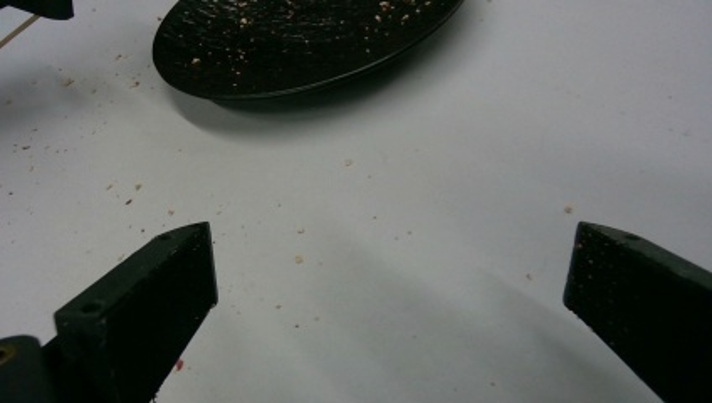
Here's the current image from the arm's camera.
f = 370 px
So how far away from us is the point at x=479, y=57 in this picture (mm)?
~194 millimetres.

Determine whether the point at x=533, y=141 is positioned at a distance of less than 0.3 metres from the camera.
Yes.

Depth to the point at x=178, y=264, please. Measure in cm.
~7.4 centimetres.

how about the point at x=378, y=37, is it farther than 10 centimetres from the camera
Yes.

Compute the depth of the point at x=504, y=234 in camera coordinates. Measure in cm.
~13.3 centimetres.

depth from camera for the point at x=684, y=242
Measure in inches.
~4.6 inches.

